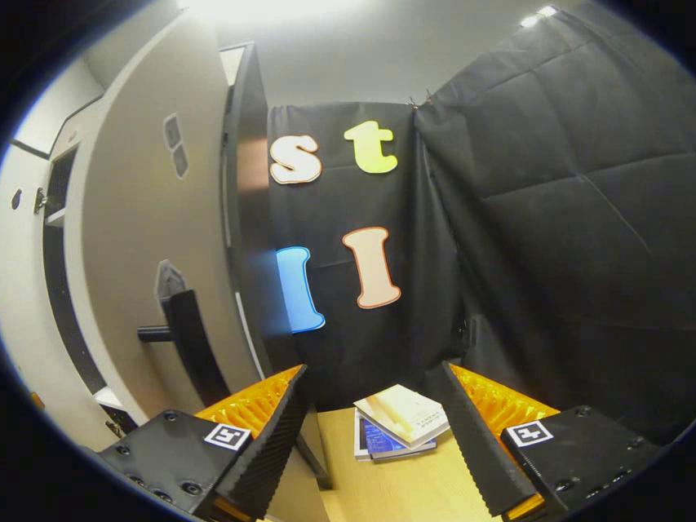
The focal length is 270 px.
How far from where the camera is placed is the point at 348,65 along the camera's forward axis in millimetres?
948

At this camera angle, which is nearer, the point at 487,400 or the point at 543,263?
the point at 487,400

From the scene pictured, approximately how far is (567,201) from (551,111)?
0.268m

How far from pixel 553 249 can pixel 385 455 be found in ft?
2.303

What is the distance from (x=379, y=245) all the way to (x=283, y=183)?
16.13 inches

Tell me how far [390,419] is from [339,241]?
64.4 centimetres

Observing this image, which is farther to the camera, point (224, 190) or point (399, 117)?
point (399, 117)

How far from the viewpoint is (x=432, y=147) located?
90.2cm

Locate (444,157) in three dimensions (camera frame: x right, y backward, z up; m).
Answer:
(0.345, -0.836, 0.432)

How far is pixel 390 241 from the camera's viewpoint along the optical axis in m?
0.925

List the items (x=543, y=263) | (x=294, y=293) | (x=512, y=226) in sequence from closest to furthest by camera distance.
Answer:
(x=543, y=263), (x=512, y=226), (x=294, y=293)

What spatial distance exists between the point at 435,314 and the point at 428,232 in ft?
1.164

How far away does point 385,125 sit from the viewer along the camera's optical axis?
0.959 metres

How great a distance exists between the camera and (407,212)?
953mm

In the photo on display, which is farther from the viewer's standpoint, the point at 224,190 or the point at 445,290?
the point at 445,290

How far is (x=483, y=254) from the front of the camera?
757 millimetres

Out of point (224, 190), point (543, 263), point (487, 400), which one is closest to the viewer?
point (487, 400)

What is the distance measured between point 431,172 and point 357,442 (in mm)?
1095

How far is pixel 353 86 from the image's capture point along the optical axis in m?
0.966

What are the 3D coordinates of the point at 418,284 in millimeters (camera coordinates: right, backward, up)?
(266, -947, -100)

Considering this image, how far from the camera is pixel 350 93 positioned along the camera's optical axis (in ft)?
3.161

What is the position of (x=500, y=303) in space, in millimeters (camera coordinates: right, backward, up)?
(477, -708, -153)

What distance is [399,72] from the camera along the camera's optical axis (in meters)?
0.982
